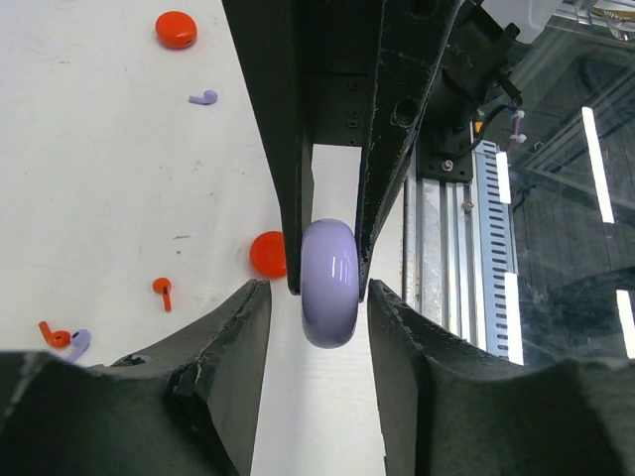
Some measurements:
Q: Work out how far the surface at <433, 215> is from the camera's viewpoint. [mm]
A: ~453 mm
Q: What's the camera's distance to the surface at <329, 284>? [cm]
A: ~13 cm
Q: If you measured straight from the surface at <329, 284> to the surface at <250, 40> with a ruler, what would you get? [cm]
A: ~8 cm
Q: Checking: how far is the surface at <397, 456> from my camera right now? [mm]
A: ~91 mm
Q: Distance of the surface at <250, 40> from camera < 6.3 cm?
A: no
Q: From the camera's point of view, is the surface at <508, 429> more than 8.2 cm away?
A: no
